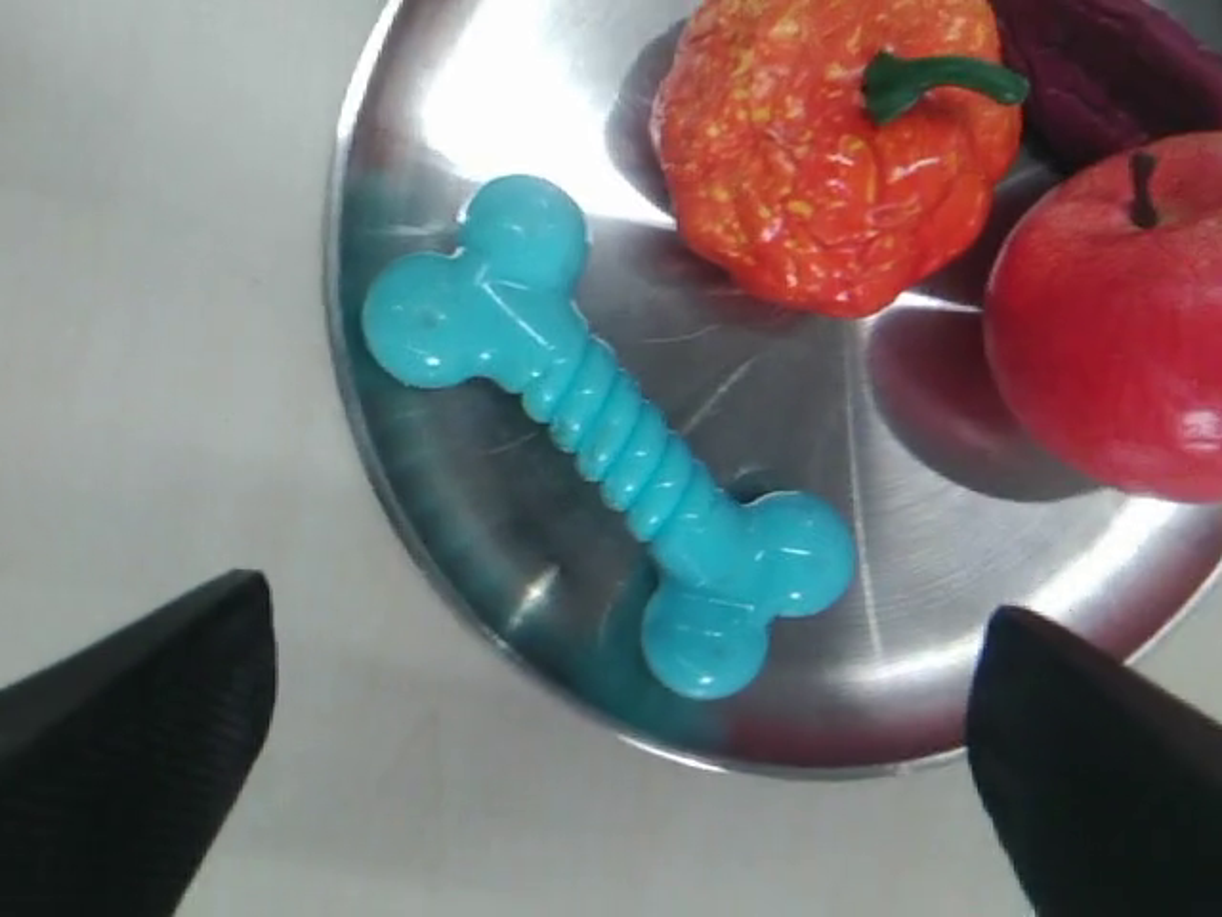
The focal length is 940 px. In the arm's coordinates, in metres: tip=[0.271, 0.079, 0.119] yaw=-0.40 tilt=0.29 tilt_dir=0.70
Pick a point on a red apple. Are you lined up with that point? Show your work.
Red apple: at (1104, 285)
Going straight down, the gripper lands at: (542, 500)
Error right in the picture ~ 0.113 m
Error up in the picture ~ 0.056 m
Picture right, in the arm's axes = (cos(yaw), sin(yaw)) = (cos(-0.40), sin(-0.40)) = (0.921, -0.389)
Picture up, in the arm's axes = (-sin(yaw), cos(yaw)) = (0.389, 0.921)
Move = error right * picture right + error up * picture up = 0.113 * (0.921, -0.389) + 0.056 * (0.389, 0.921) = (0.126, 0.008) m
Target = tip + move = (0.271, 0.079) + (0.126, 0.008) = (0.397, 0.087) m
Distance to move = sqrt(0.126**2 + 0.008**2) = 0.126 m
Lined up (within 0.02 m)? 0.126 >= 0.02, so no
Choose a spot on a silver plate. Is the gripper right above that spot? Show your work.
Silver plate: at (875, 415)
Going straight down, the gripper lands at: (542, 500)
Error right in the picture ~ 0.090 m
Error up in the picture ~ 0.023 m
Picture right, in the arm's axes = (cos(yaw), sin(yaw)) = (cos(-0.40), sin(-0.40)) = (0.921, -0.389)
Picture up, in the arm's axes = (-sin(yaw), cos(yaw)) = (0.389, 0.921)
Move = error right * picture right + error up * picture up = 0.090 * (0.921, -0.389) + 0.023 * (0.389, 0.921) = (0.092, -0.014) m
Target = tip + move = (0.271, 0.079) + (0.092, -0.014) = (0.363, 0.065) m
Distance to move = sqrt(0.092**2 + (-0.014)**2) = 0.093 m
Lined up (within 0.02 m)? 0.093 >= 0.02, so no
